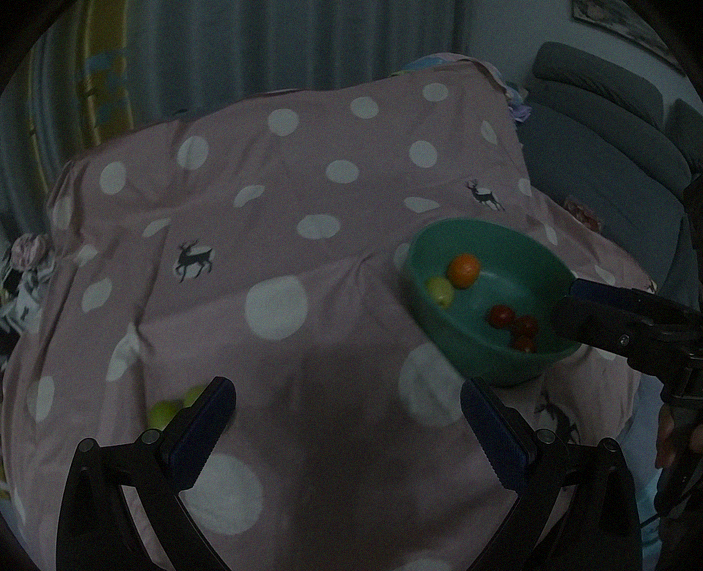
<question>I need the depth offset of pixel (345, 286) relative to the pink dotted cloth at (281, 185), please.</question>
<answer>Around -7.7 inches</answer>
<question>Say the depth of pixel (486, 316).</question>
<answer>Around 11.6 inches</answer>
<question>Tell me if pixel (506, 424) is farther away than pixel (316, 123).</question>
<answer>No</answer>
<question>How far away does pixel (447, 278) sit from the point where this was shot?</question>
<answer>Around 12.8 inches</answer>
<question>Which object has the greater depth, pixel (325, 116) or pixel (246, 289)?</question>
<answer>Pixel (325, 116)</answer>
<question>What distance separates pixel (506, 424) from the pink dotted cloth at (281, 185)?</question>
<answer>Around 20.7 inches</answer>
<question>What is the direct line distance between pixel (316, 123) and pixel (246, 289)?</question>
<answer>Around 17.8 inches</answer>
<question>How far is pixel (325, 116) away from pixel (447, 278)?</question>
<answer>Around 18.5 inches</answer>
